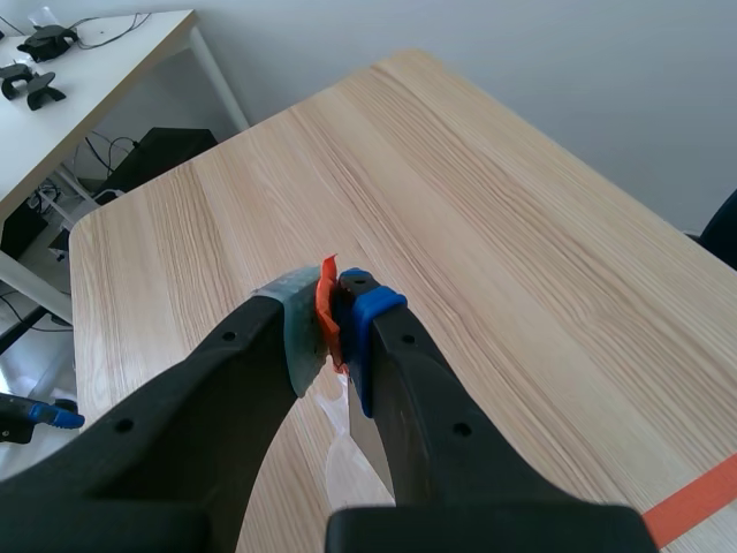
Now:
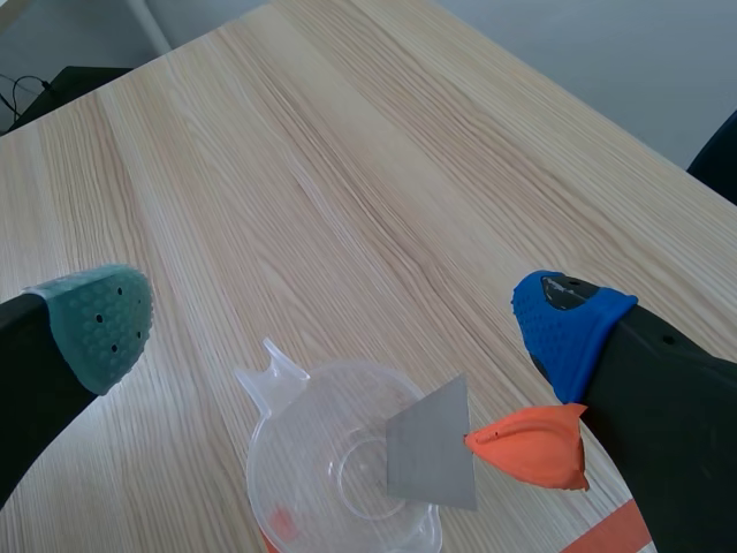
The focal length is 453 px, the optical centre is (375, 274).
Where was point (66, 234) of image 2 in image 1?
[169, 281]
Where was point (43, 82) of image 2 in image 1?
[133, 142]
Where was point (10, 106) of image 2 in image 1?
[105, 163]
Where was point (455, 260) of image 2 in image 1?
[490, 313]
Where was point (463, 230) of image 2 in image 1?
[497, 288]
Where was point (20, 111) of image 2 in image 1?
[113, 167]
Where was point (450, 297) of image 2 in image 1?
[486, 344]
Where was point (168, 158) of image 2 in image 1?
[251, 219]
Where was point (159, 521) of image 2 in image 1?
[247, 517]
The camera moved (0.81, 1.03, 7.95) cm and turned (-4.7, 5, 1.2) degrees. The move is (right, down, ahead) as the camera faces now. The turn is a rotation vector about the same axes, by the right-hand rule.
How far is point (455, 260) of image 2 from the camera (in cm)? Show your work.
Same point in image 1: (490, 313)
Lens distortion: small
With the camera's turn undone = (490, 313) rotated by (4.7, -5, -1.2) degrees = (449, 273)
Parallax in y = 273 − 260 = 13 px
Pixels from centre = 273 − 274 = -1 px
Depth = (focal length × move down − pixels from centre × move ahead) / parallax = (453 × 1.03 − (-1) × 7.95) / 13 = (466.59 − (-7.95)) / 13 = 474.54 / 13 = 36.5 cm
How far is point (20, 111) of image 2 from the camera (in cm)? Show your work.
Same point in image 1: (113, 167)
Lens distortion: too large to triangulate
Depth ≈ 106.3 cm
